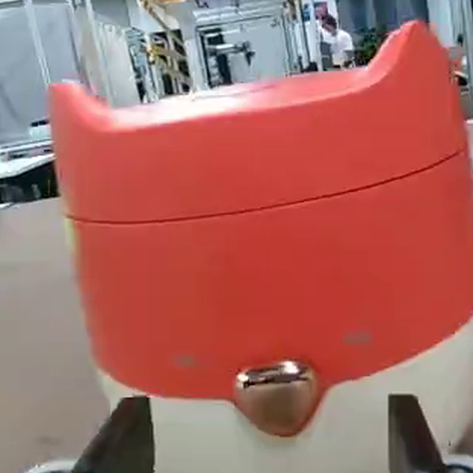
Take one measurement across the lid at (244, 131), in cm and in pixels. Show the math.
Real size ≈ 14.3 cm
Edge pixels: (56, 164), (456, 95)
Size in the image = √((456 - 56)² + (164 - 95)²) = 406 px
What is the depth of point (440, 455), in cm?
11.5
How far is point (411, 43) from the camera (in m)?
0.188
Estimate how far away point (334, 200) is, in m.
0.177
